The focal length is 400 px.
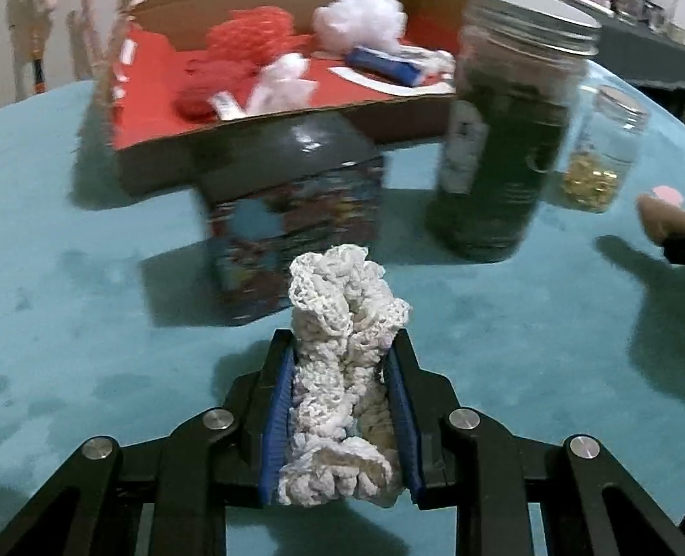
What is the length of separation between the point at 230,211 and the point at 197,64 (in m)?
0.305

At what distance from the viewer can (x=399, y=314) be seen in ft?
0.367

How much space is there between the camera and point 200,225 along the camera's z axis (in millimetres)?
201

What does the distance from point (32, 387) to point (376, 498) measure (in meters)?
0.148

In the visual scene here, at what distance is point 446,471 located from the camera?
0.234 ft

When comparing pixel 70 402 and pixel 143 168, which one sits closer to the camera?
pixel 70 402

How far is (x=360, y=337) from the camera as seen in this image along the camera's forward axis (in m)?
0.108

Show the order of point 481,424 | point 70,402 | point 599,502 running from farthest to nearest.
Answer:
point 70,402 > point 481,424 > point 599,502

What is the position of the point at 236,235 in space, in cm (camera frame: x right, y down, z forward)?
(-3.5, -1.4, 12.9)

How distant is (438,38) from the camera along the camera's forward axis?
0.393 metres

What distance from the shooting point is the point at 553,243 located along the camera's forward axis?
210mm

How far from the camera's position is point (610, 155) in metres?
0.204

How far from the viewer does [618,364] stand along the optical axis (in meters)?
0.158

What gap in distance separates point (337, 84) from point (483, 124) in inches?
7.96

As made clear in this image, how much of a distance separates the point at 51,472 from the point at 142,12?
1.346 feet

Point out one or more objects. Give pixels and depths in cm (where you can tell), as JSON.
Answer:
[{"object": "box", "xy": [276, 110]}, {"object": "crocheted cloth", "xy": [343, 346], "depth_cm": 10.8}]

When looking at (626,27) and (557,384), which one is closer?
(557,384)

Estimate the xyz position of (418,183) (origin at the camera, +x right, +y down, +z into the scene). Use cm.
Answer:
(4.6, -5.7, 23.5)
